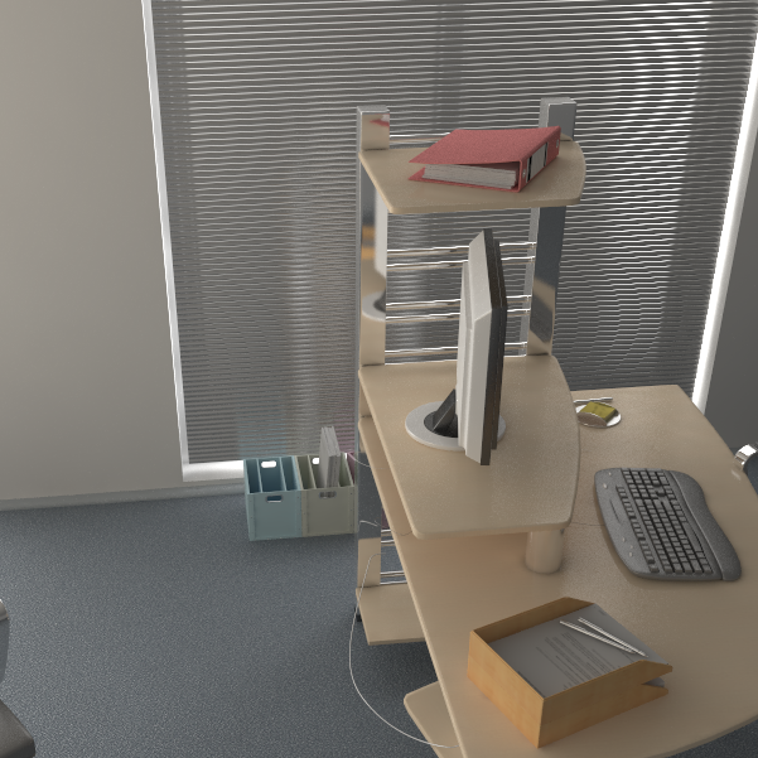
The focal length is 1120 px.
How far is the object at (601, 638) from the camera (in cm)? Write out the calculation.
Edges: (561, 620), (641, 653)
Physical span ≈ 16.9 cm
Span in the image = √((641 - 561)² + (653 - 620)²) = 87 px
Distance from the camera = focal length × physical span / span in the image = 1120 × 16.9 / 87 = 217.6 cm
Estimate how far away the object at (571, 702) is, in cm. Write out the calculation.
Edges: (467, 666), (670, 670)
Physical span ≈ 39.2 cm
Span in the image = √((670 - 467)² + (670 - 666)²) = 203 px
Distance from the camera = focal length × physical span / span in the image = 1120 × 39.2 / 203 = 216.3 cm
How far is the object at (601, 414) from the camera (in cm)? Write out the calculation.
Edges: (576, 412), (620, 417)
Physical span ≈ 12.3 cm
Span in the image = √((620 - 576)² + (417 - 412)²) = 44 px
Distance from the camera = focal length × physical span / span in the image = 1120 × 12.3 / 44 = 313.1 cm
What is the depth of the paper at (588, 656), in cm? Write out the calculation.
Edges: (489, 644), (665, 664)
Physical span ≈ 33.8 cm
Span in the image = √((665 - 489)² + (664 - 644)²) = 177 px
Distance from the camera = focal length × physical span / span in the image = 1120 × 33.8 / 177 = 213.9 cm
